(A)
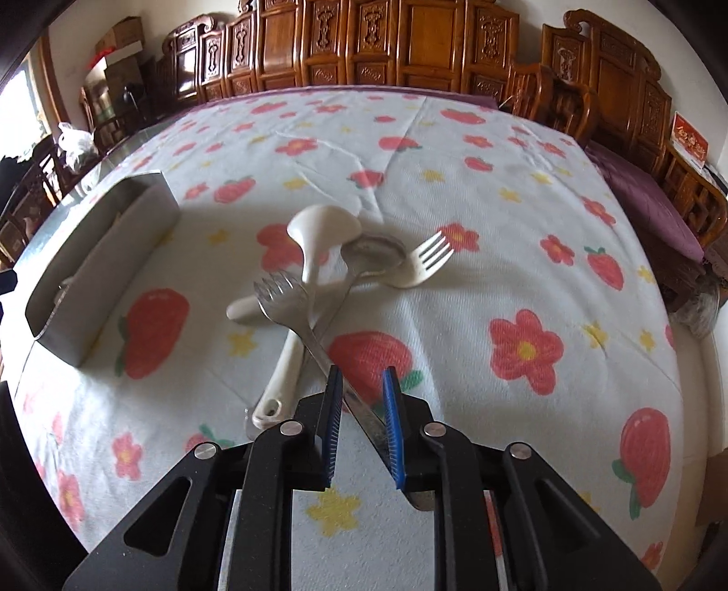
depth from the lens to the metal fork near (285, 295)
The distance between the camera and the metal fork near (285, 295) comes out to 0.154 m.
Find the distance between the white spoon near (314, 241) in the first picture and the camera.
From the lens, the white spoon near (314, 241) in the first picture is about 0.171 m away.
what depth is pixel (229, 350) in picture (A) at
Judging by eye, pixel (229, 350) in picture (A) is 0.158 m from the camera.
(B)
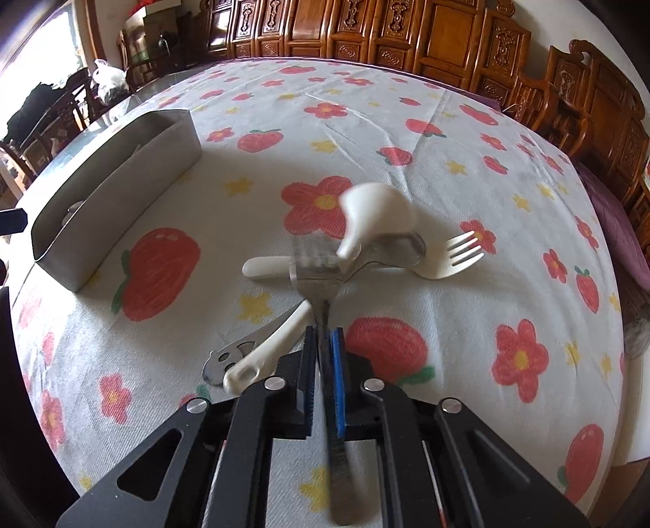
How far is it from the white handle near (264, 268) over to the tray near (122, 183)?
The direct distance between the white handle near (264, 268) and the tray near (122, 183) works out to 0.151 m.
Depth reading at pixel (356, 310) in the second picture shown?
The distance between the lens and pixel (356, 310) in the second picture shown is 0.139 m.
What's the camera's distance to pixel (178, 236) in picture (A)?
Pixel (178, 236) in picture (A) lies at roughly 0.224 m from the camera.
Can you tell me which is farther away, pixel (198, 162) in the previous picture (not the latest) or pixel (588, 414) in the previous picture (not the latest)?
Comparing pixel (588, 414) in the previous picture (not the latest) and pixel (198, 162) in the previous picture (not the latest), the more distant object is pixel (198, 162) in the previous picture (not the latest).
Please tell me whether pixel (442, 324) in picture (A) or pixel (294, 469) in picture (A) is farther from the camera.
From the camera's viewpoint, the farther of pixel (442, 324) in picture (A) and pixel (294, 469) in picture (A) is pixel (442, 324) in picture (A).
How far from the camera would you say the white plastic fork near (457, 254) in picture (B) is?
The z-distance from the camera to the white plastic fork near (457, 254) in picture (B) is 0.143 m.
